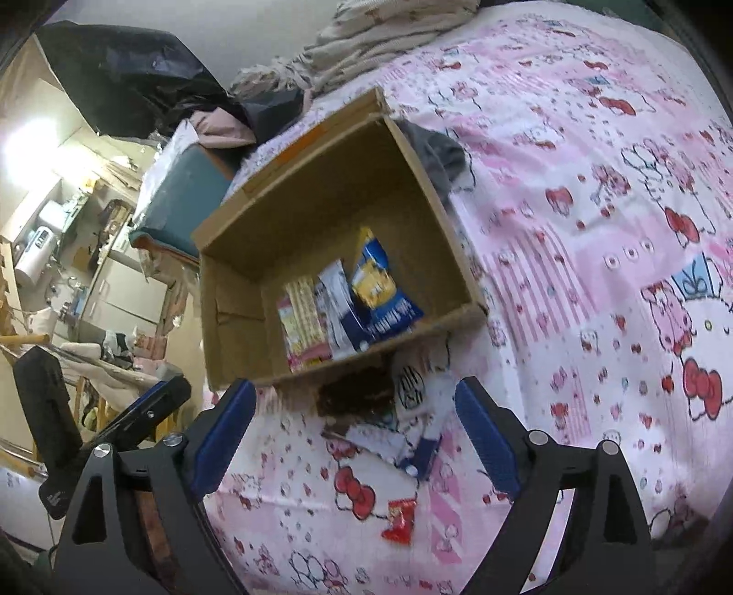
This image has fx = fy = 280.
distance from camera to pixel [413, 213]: 284 mm
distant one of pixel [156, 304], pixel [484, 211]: pixel [156, 304]
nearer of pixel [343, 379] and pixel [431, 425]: pixel [431, 425]
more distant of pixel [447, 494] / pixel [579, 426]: pixel [447, 494]
